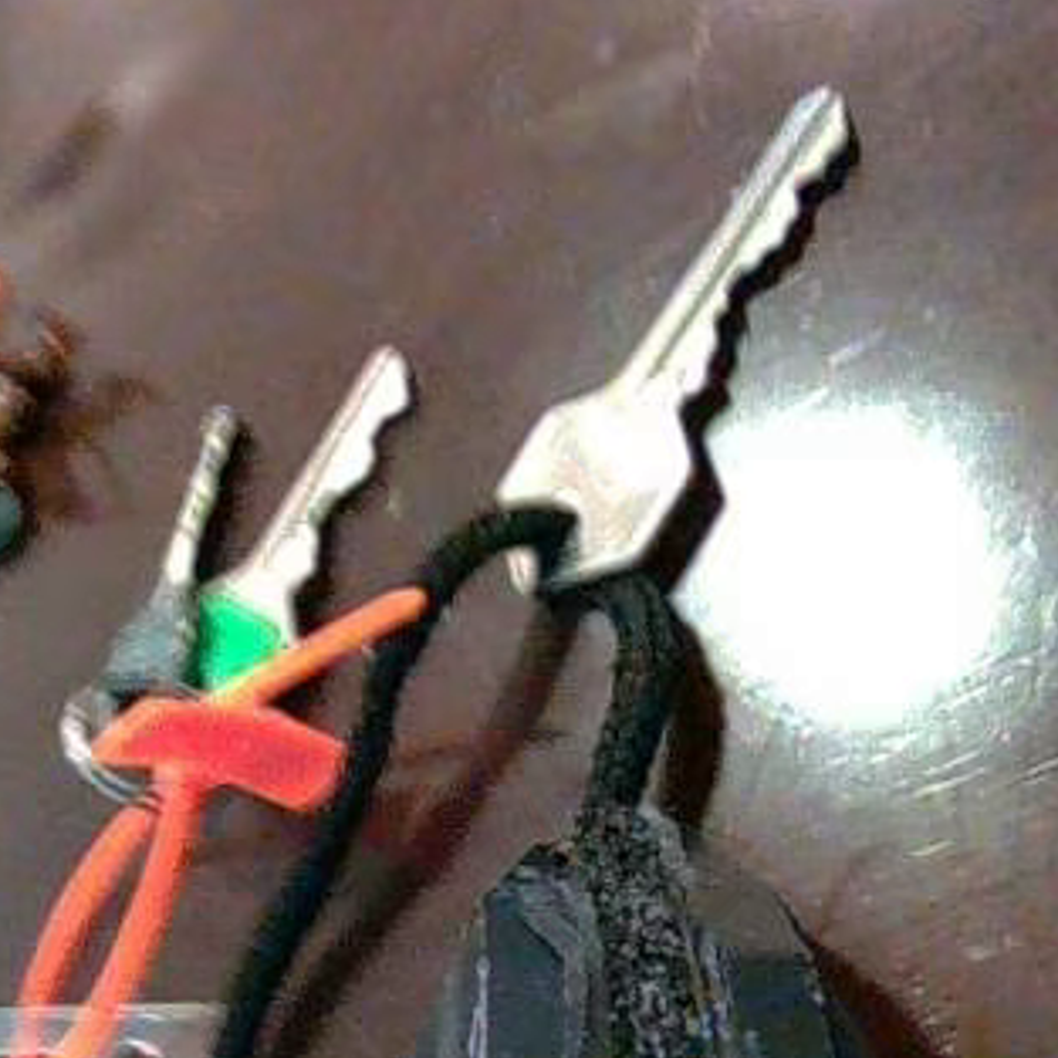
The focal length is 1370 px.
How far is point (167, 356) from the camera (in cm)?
17.6
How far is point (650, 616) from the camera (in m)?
0.116
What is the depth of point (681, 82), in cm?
13.6
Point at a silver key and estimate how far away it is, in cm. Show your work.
Pixel: (599, 458)
Edge pixels: (575, 510), (843, 108)
Apparent size = sqrt((843 - 575)^2 + (510 - 108)^2) = 483 px
Physical size: about 4.3 cm
Distance = focal length * physical size / apparent size = 1370 * 4.3 / 483 = 12.2 cm
